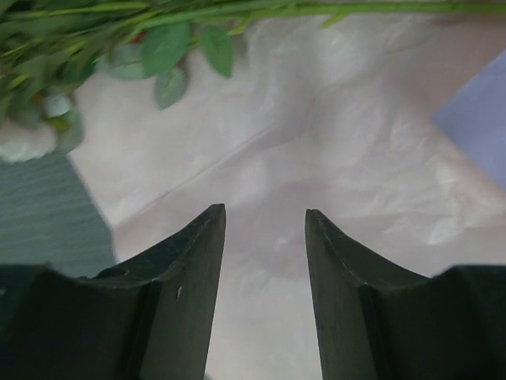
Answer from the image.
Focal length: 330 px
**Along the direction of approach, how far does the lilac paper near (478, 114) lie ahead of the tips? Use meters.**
0.008 meters

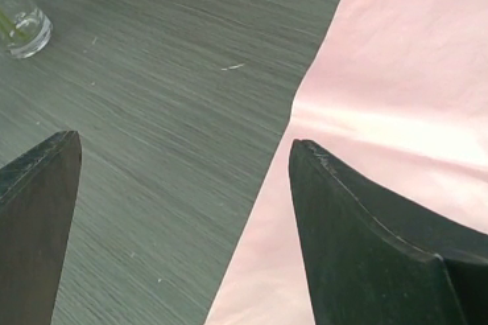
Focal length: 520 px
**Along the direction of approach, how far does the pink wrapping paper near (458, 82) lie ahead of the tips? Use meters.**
0.192 meters

